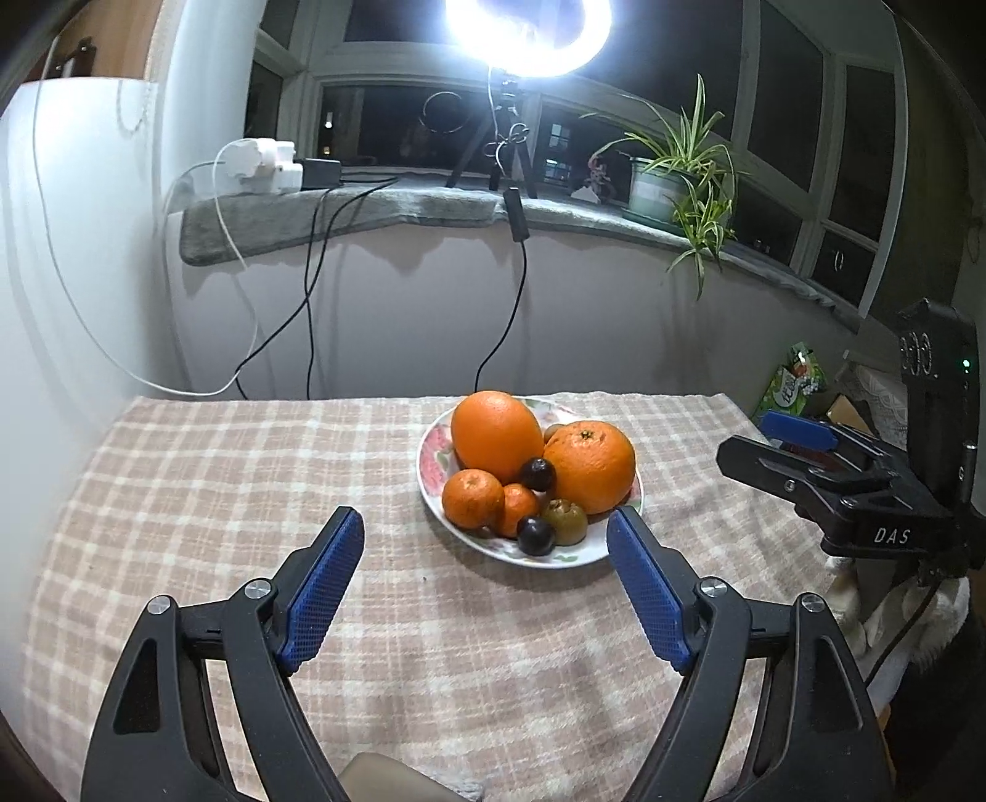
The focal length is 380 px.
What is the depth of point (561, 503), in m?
0.25
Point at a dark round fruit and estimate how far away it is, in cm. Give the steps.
Location: (535, 535)
Edge pixels: (517, 536), (555, 536)
Span in the image = 555 - 517 = 38 px
Physical span: about 2.4 cm
Depth = focal length * physical span / span in the image = 380 * 2.4 / 38 = 24.0 cm
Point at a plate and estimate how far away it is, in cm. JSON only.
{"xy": [436, 458], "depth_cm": 29.2}
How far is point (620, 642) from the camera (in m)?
0.20
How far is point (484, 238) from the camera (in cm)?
45.5
